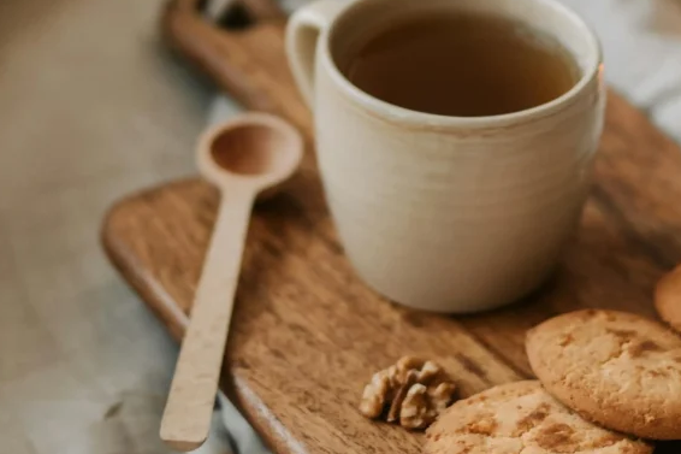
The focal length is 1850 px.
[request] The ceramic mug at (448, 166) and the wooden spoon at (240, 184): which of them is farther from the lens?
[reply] the wooden spoon
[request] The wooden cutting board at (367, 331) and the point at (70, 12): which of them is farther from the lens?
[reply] the point at (70, 12)
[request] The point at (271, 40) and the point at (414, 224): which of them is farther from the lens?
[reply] the point at (271, 40)
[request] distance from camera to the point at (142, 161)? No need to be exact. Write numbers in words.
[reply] sixty-seven centimetres
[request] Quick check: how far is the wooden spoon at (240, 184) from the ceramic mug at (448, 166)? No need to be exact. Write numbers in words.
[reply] eleven centimetres
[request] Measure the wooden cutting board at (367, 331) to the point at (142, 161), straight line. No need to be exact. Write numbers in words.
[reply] fifteen centimetres
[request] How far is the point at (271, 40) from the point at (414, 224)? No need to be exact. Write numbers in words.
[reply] nineteen centimetres
